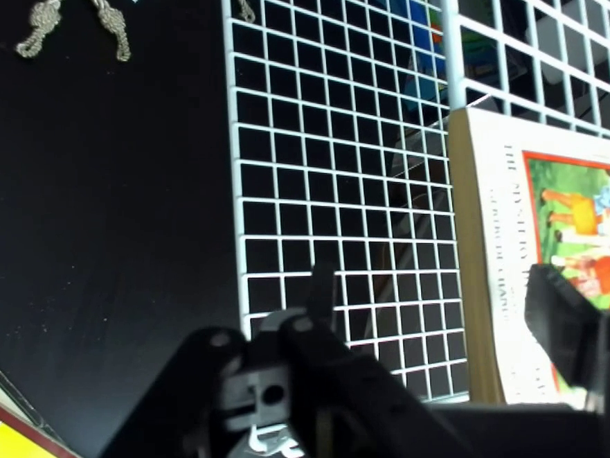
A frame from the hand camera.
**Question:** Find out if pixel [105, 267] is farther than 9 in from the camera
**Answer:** Yes.

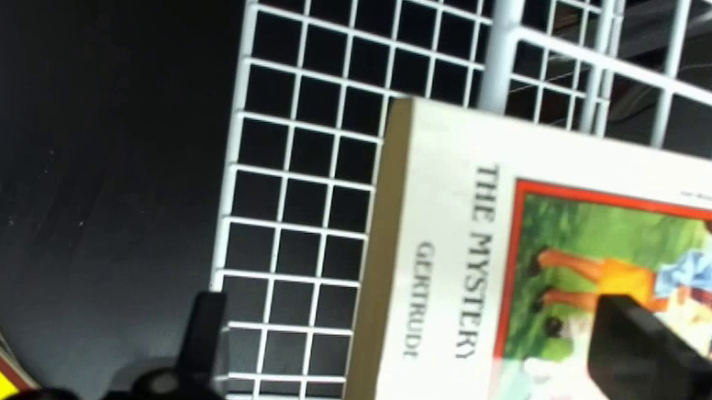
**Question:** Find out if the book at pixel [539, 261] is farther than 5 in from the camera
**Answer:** Yes.

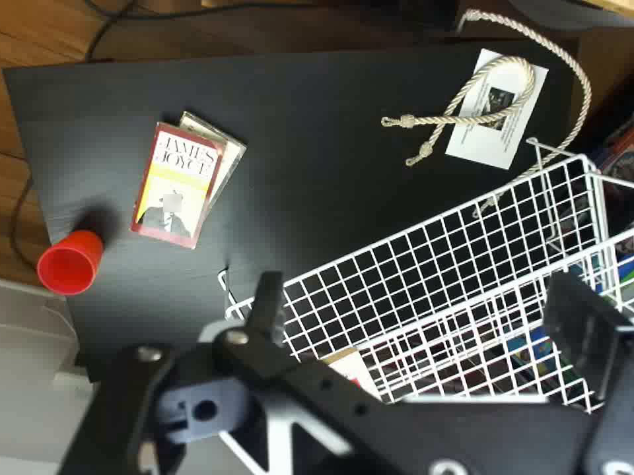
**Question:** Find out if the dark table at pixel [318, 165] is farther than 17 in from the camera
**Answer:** Yes.

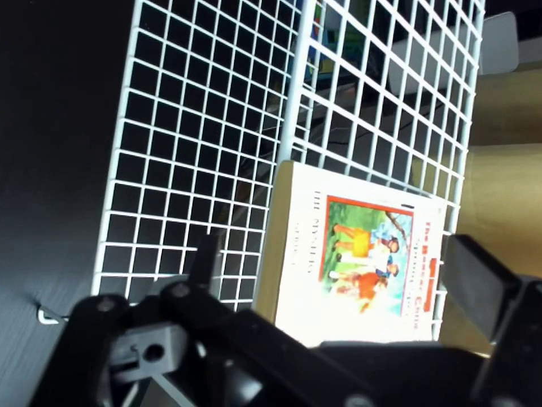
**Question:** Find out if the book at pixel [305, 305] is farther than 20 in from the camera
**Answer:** No.

